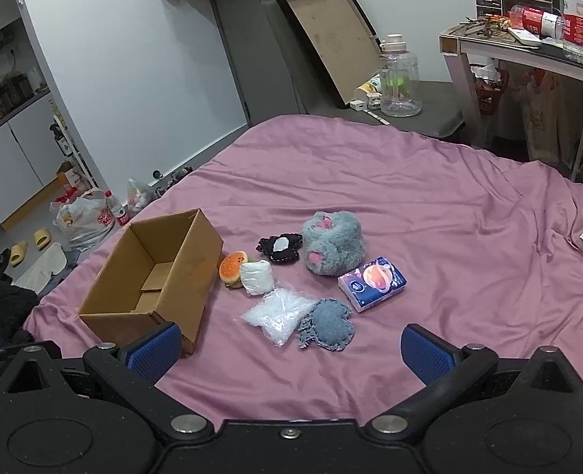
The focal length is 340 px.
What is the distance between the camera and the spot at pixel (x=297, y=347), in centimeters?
39.2 centimeters or so.

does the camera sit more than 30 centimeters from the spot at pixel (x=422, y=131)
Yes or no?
Yes.

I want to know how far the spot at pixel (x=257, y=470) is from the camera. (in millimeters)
Somewhere near 45 millimeters.

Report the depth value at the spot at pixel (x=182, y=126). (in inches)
About 67.0 inches.

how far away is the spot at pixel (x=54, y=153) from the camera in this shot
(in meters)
About 2.161 meters.

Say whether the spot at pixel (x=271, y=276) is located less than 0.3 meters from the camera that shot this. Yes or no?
No.

